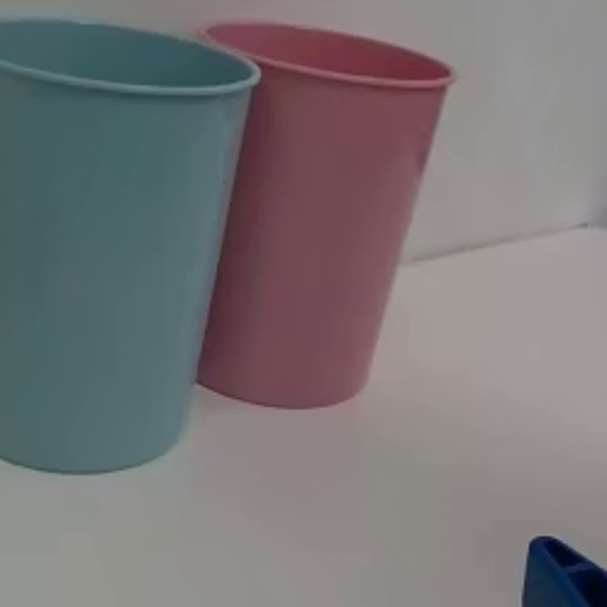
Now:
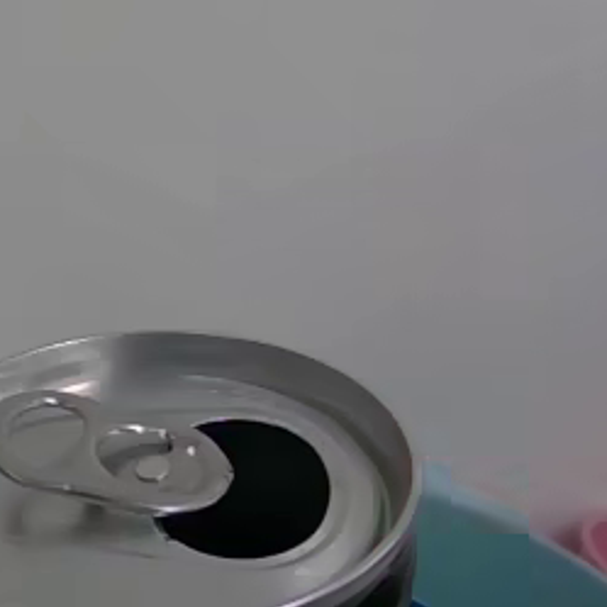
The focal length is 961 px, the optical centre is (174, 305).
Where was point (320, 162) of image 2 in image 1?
out of view
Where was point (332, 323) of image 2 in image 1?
out of view
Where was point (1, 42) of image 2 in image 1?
out of view
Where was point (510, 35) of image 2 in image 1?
out of view
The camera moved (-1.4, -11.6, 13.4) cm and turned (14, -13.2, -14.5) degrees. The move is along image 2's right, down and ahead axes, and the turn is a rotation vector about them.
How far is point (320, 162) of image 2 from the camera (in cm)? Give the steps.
In image 1: out of view, so can't triangulate
Depth: about 39.6 cm
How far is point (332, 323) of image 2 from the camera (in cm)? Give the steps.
In image 1: out of view, so can't triangulate
Depth: about 42.2 cm
